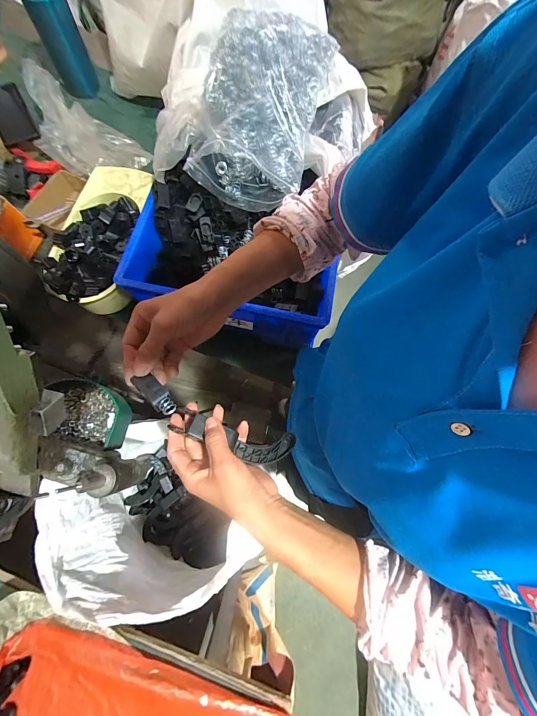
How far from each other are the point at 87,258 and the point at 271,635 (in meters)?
1.01

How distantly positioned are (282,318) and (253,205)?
200 millimetres

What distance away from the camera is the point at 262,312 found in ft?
1.53

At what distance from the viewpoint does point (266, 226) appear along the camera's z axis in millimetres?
341

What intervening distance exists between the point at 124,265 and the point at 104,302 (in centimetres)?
10.3

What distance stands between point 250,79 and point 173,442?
0.46 m

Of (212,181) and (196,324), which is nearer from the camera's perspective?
(196,324)

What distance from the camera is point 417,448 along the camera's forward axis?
20.0 centimetres

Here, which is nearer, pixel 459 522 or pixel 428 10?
pixel 459 522

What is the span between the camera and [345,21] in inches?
42.42

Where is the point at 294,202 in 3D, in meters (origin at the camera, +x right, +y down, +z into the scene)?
(0.029, -0.173, 0.338)

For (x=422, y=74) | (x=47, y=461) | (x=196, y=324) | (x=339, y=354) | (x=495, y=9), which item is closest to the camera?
(x=339, y=354)

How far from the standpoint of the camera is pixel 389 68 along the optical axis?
126.2 centimetres

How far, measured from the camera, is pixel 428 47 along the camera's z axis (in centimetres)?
110.3

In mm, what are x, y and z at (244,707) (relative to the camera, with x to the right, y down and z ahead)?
(-33, 488, 426)

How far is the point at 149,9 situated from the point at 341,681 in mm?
1811

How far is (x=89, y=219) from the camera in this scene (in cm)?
50.6

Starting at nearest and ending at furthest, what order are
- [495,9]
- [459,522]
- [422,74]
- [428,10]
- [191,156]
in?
[459,522] → [191,156] → [495,9] → [428,10] → [422,74]

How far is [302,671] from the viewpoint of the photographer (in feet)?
3.37

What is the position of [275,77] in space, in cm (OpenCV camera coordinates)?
(0.9, -36.9, 40.2)

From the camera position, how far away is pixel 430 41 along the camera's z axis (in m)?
1.08

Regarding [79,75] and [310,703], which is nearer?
[79,75]

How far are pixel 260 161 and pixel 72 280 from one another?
33.4 centimetres
